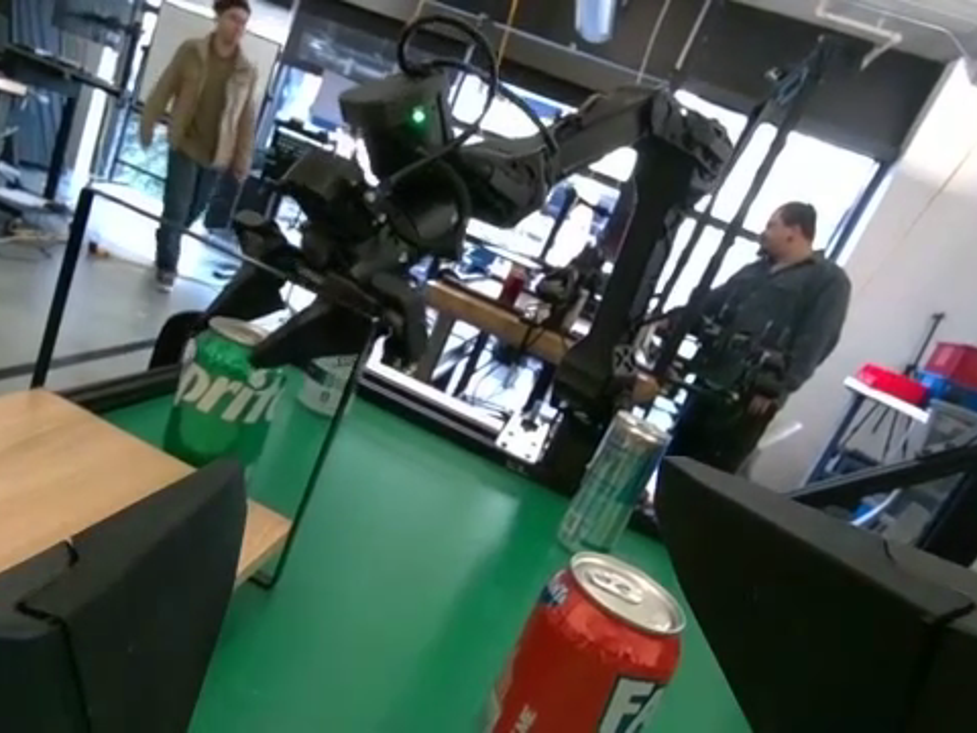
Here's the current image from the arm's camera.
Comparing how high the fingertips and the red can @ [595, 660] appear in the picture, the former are higher.
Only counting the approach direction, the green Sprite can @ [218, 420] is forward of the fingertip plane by 12 inches.
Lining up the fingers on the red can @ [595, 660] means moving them 3 inches right and 6 inches down.
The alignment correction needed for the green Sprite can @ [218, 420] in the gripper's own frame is 5 inches left and 5 inches down.
